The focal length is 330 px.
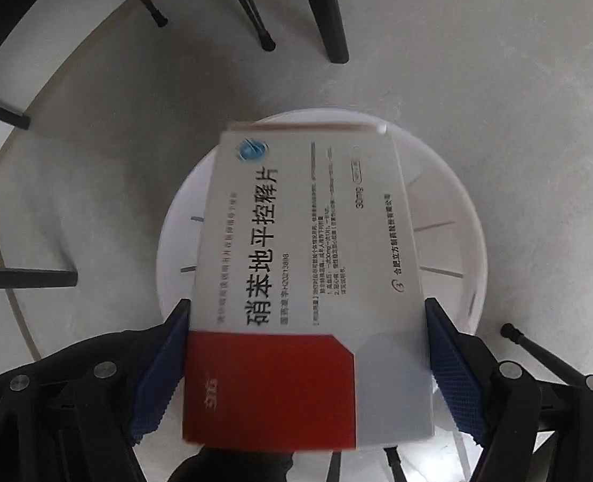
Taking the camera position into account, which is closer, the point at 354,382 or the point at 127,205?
the point at 354,382

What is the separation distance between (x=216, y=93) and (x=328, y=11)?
16.03 inches

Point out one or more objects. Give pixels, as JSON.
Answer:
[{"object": "white trash bin", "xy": [457, 208]}, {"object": "medicine box", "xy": [307, 293]}]

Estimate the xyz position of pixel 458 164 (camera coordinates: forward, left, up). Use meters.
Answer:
(0.701, -0.387, 0.178)

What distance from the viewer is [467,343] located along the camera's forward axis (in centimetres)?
9.0

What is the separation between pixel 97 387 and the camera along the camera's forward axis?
6.9cm

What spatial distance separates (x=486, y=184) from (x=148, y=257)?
0.90 m

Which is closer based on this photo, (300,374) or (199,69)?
(300,374)

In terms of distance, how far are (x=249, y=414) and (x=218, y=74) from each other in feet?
2.99

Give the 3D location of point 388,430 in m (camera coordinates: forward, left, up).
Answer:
(0.098, -0.031, -0.067)

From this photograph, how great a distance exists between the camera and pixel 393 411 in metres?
0.10

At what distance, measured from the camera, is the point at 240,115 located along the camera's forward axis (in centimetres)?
80.5

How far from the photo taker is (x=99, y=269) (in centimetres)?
88.8

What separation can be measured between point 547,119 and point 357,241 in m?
0.90

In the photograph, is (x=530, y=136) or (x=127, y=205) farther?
(x=127, y=205)

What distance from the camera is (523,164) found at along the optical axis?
667 mm

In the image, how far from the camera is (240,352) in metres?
0.11

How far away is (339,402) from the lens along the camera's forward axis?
0.10 meters
